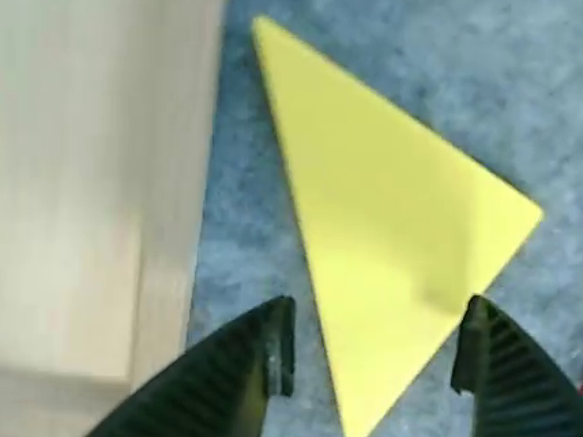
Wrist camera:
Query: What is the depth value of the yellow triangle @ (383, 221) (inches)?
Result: 5.1in.
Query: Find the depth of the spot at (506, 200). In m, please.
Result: 0.127m.
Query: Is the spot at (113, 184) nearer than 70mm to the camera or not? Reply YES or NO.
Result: NO.
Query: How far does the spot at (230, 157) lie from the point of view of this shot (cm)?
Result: 13.2cm.
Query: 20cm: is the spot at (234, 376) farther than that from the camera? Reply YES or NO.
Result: NO.
